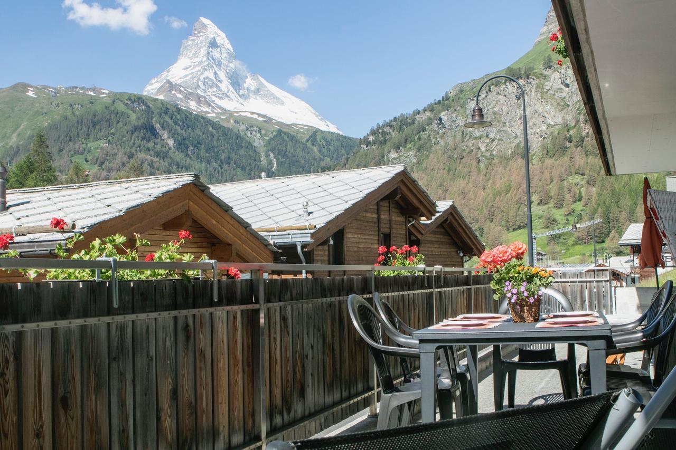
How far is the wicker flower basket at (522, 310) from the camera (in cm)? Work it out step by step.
Edge pixels: (509, 308), (540, 308)
True size ~ 23.6 cm
Size in the image = 540 - 509 = 31 px
Focal length ~ 690 px
Depth = focal length * true size / size in the image = 690 * 23.6 / 31 = 525.3 cm
